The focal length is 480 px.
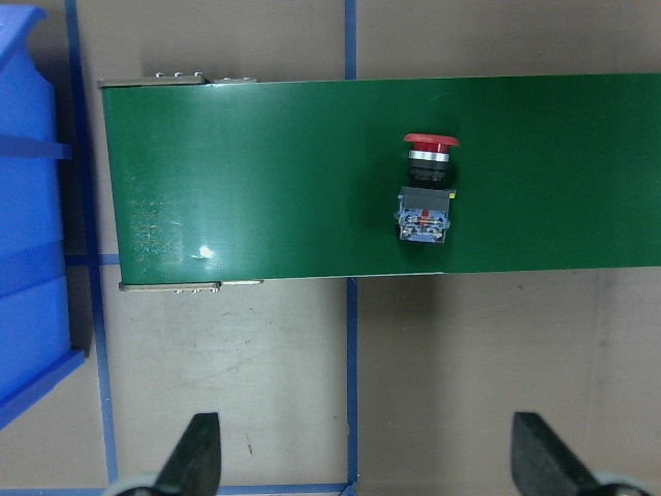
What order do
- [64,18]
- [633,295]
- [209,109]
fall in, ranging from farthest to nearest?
[633,295]
[64,18]
[209,109]

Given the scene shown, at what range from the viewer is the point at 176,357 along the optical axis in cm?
44.9

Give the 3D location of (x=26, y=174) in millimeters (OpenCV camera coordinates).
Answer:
(-237, -56, 365)

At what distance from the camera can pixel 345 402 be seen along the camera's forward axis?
1.510 ft

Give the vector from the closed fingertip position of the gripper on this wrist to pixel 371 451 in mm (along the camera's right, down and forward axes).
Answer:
(24, 142, 309)

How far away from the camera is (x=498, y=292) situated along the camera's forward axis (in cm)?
44.6

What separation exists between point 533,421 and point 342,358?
326 millimetres

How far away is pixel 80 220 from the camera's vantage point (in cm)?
42.7

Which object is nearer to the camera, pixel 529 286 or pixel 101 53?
pixel 101 53

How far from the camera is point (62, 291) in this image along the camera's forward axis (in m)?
0.423

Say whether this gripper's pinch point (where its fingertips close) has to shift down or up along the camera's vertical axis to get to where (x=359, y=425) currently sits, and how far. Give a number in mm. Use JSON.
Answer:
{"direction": "down", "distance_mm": 115}

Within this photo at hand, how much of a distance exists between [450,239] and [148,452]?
1.160ft

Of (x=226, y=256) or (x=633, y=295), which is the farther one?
(x=633, y=295)

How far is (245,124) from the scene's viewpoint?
0.352 m

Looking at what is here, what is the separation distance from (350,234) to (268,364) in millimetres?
167

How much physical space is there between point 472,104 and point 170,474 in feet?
1.051

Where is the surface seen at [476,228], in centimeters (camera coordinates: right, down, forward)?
(10.9, -1.4, 36.7)

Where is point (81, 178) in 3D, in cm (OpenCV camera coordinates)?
(-22.4, -6.1, 42.1)

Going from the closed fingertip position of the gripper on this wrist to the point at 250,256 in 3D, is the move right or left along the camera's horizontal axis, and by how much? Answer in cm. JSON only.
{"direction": "left", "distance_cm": 7.7}

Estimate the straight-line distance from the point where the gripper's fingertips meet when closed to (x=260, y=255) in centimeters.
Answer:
22.4

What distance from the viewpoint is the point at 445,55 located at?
0.410m

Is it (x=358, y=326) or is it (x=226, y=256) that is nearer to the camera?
(x=226, y=256)

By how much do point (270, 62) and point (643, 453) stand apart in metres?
0.522

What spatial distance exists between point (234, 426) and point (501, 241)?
0.301 meters

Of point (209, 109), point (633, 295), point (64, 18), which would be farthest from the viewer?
point (633, 295)

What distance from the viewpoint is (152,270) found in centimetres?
36.7

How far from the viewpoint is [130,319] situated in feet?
1.452
